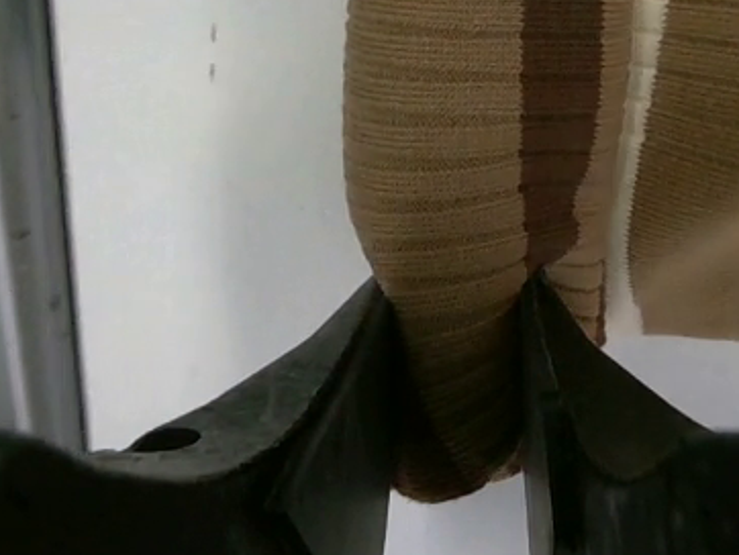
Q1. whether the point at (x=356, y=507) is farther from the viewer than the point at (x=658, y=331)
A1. Nope

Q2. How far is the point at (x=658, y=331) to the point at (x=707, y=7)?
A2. About 2.5 inches

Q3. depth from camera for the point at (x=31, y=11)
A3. About 6.5 inches

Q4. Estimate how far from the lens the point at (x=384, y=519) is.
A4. About 5.0 inches

